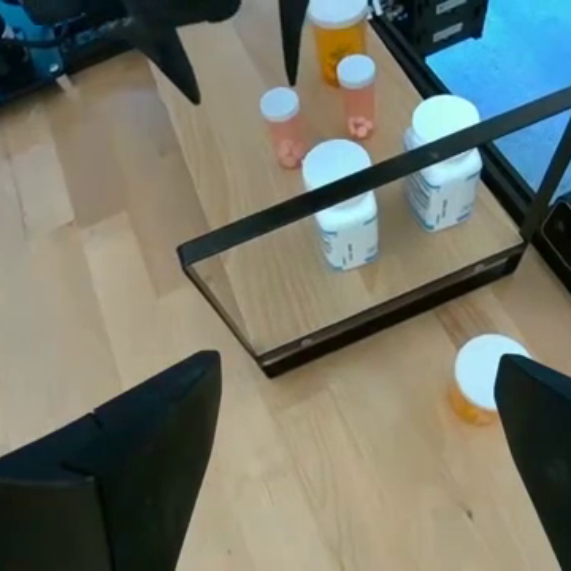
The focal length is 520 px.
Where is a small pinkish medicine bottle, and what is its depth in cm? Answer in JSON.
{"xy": [279, 102], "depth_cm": 35.0}
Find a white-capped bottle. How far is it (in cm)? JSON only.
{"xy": [441, 189], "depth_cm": 31.6}
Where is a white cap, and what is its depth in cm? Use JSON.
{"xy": [357, 68], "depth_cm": 35.5}
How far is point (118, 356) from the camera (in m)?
0.40
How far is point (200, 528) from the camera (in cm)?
34.1
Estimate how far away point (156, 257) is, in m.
0.44
